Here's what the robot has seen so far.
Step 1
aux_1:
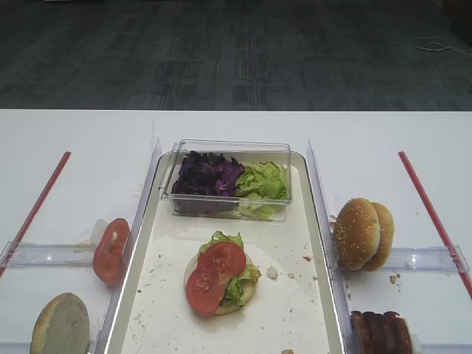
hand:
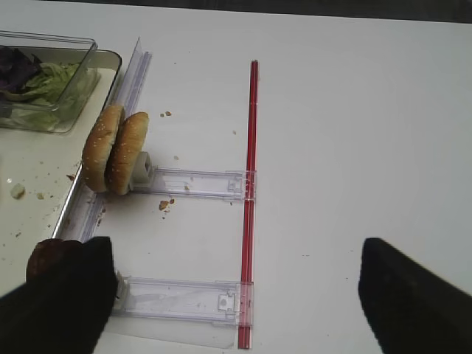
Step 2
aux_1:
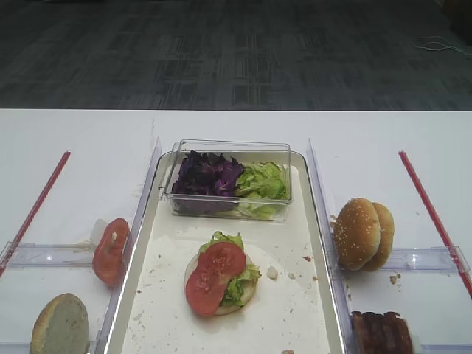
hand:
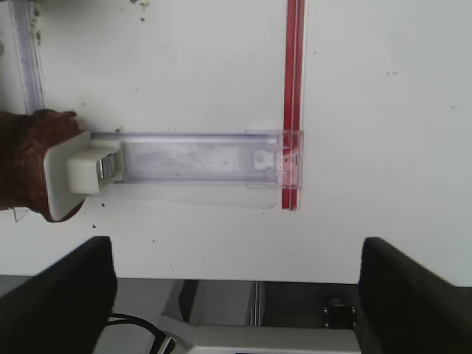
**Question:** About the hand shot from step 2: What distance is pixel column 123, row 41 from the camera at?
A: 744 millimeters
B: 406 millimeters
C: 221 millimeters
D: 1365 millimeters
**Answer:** C

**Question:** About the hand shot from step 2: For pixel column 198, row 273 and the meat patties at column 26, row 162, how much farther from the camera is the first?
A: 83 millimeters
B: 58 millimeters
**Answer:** A

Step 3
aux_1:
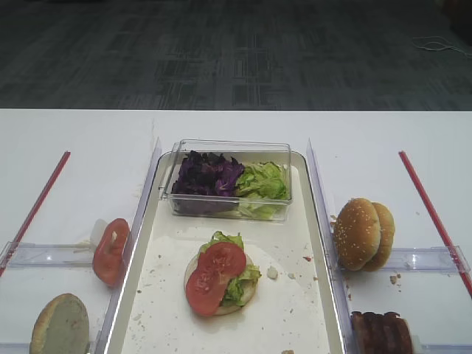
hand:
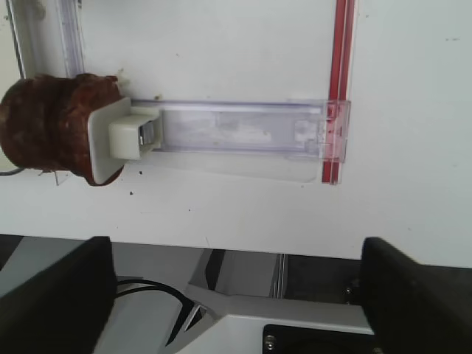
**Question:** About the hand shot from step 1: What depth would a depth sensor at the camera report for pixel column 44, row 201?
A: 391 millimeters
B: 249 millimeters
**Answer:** A

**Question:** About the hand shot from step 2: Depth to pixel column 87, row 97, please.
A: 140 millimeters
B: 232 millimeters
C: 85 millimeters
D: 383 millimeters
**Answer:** B

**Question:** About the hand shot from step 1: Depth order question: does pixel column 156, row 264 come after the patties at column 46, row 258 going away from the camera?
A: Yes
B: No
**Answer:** A

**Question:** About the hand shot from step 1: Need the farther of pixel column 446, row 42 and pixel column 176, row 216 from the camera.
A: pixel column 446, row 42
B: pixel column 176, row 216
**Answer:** A

